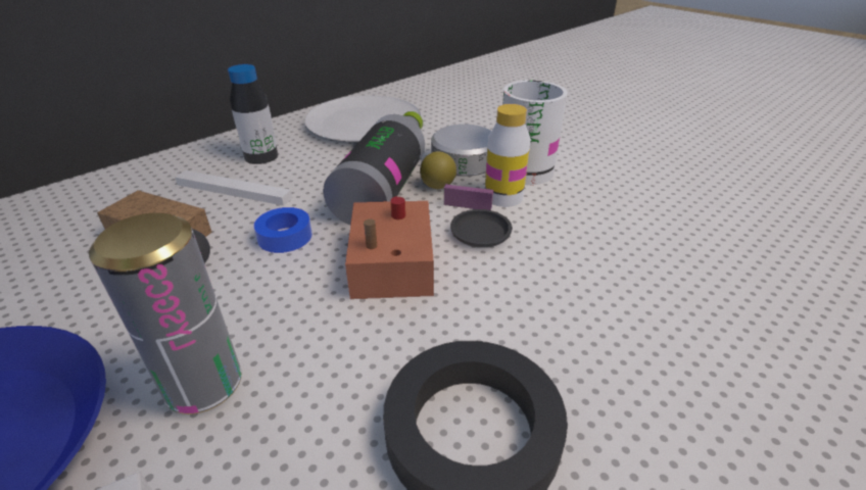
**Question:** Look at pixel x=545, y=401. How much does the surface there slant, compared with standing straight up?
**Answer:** about 90 deg

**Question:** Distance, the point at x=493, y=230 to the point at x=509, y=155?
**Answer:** about 79 millimeters

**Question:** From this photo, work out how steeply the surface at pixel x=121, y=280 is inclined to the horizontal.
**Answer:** about 90 deg

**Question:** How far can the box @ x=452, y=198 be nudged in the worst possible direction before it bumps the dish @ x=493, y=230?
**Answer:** about 12 millimeters

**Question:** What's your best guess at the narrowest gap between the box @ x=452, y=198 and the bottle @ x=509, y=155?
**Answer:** about 7 millimeters

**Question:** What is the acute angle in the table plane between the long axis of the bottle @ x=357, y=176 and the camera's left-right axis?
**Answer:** about 75 deg

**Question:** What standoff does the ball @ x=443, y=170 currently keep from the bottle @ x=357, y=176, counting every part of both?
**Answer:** about 6 millimeters

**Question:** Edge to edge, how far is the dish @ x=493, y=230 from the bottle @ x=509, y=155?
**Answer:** about 26 millimeters

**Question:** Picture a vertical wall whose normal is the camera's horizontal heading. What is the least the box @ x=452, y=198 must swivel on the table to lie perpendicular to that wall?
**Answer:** about 76 deg

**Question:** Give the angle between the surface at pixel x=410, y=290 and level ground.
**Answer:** about 90 deg

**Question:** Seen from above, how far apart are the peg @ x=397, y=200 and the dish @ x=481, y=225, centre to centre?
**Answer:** about 86 millimeters

